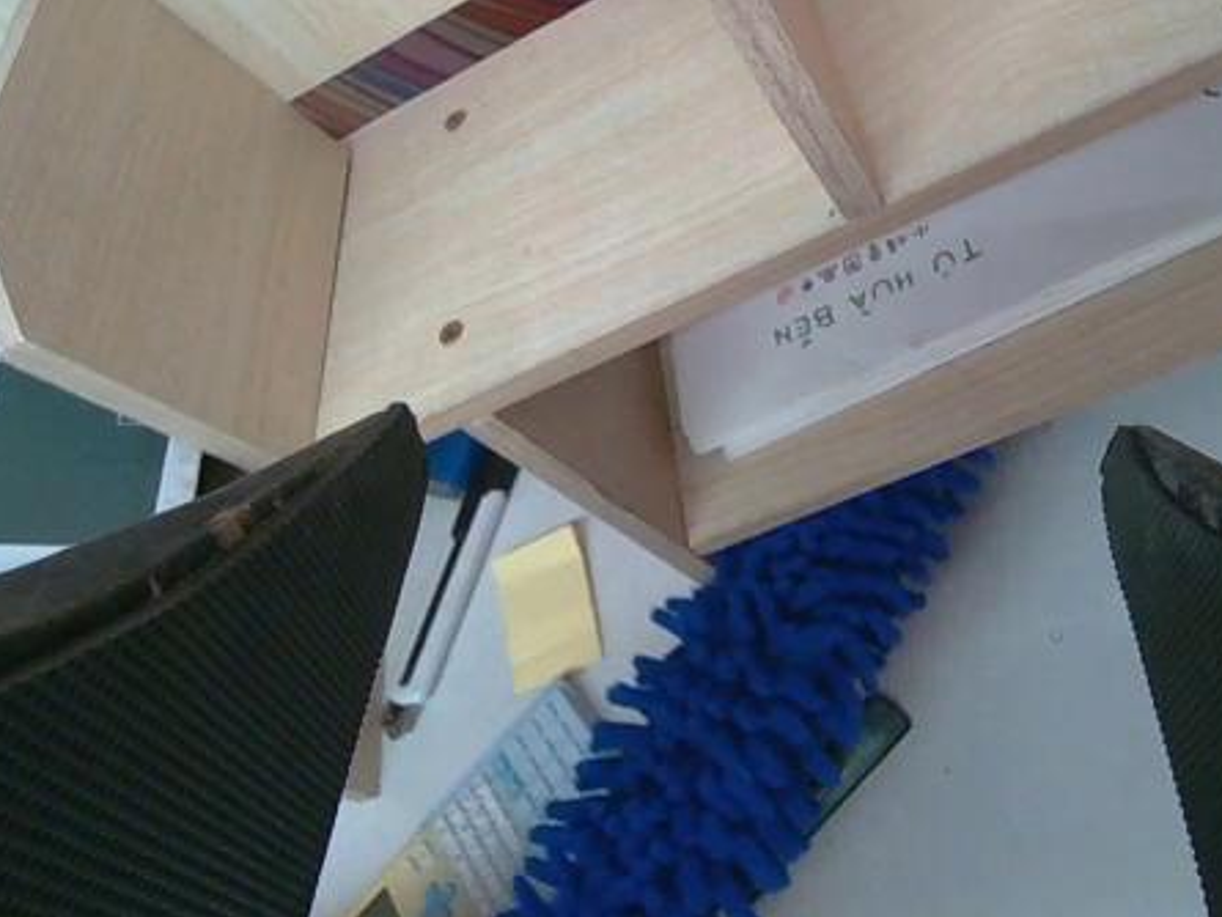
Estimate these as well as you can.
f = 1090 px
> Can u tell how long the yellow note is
7.3 cm.
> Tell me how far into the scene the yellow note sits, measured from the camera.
57.3 cm.
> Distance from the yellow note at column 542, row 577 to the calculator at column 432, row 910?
15.9 cm.
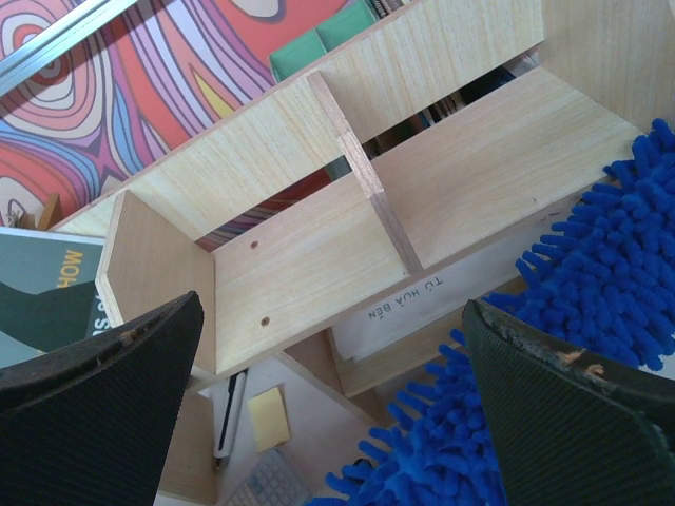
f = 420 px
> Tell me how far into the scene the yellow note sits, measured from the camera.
59.0 cm.
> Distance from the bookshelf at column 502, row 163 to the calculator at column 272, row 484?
45.1 cm.
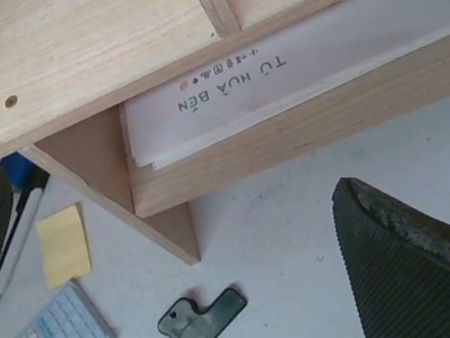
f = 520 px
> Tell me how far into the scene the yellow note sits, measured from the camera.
54.5 cm.
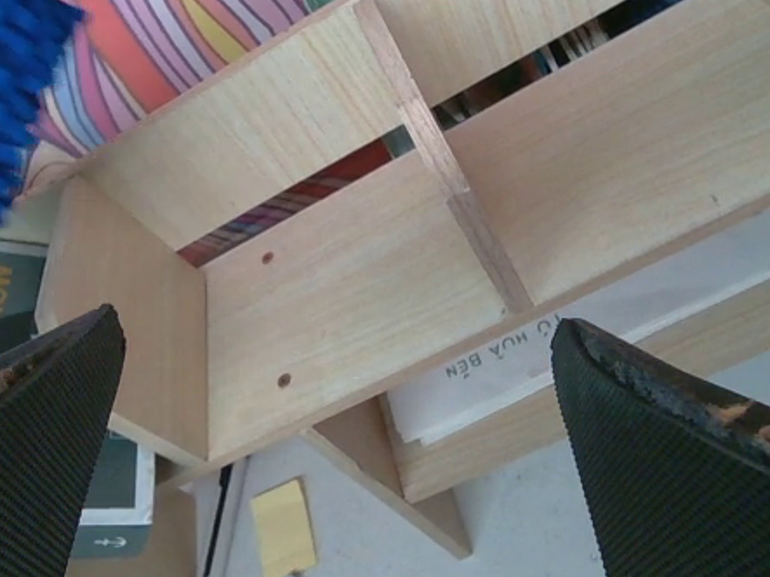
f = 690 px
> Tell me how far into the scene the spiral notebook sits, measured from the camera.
43.9 cm.
